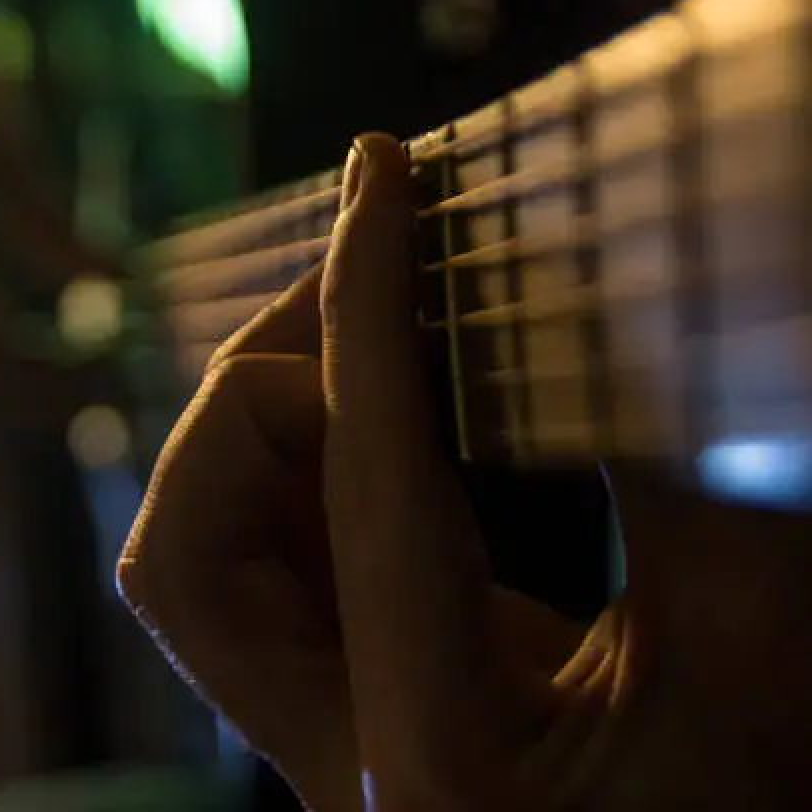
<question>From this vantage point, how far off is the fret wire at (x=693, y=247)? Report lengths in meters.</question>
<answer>Approximately 0.259 m.</answer>
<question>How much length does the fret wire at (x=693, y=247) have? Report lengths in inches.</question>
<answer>That's around 2.0 in.</answer>
